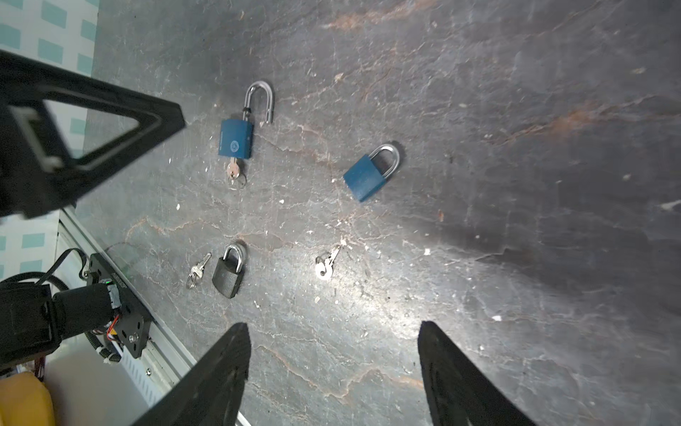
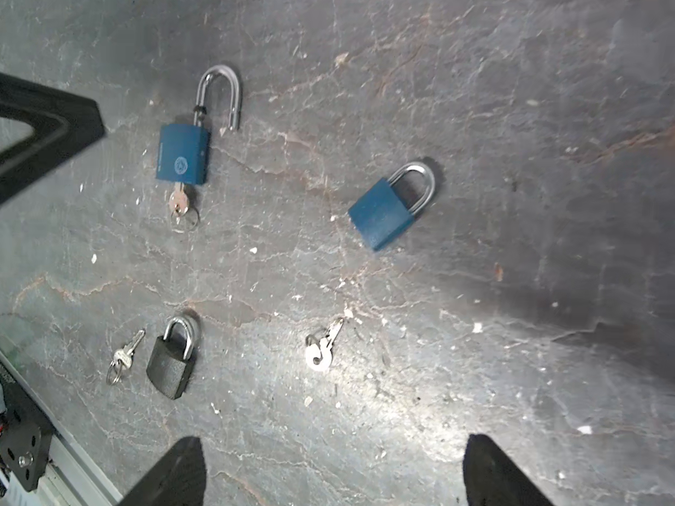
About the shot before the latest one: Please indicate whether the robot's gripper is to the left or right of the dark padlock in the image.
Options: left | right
right
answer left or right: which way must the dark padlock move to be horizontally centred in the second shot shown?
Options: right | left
right
